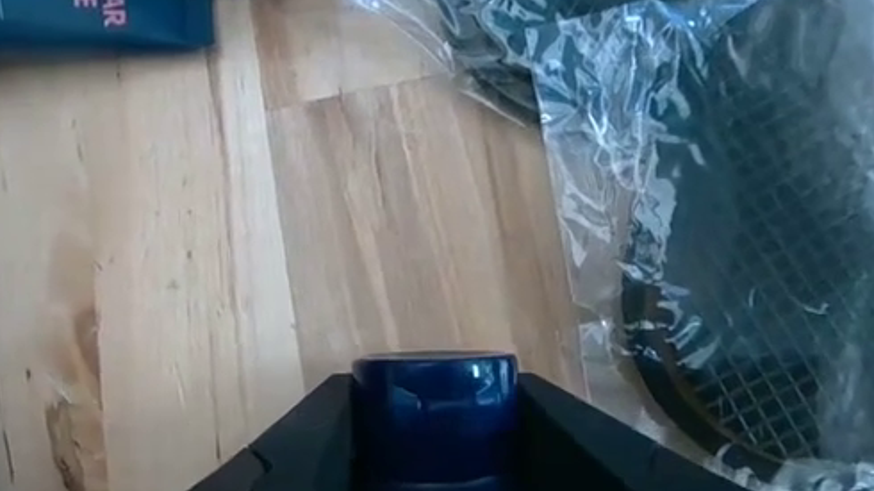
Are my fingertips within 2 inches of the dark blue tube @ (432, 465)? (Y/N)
Y

